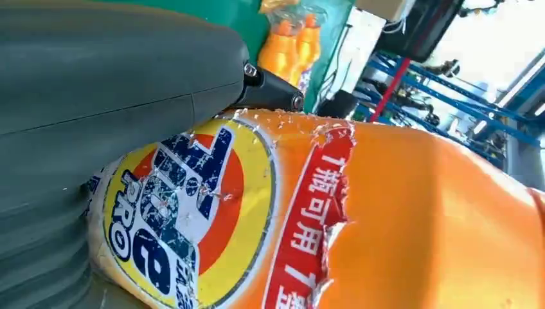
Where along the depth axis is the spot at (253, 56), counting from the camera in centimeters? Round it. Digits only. 48
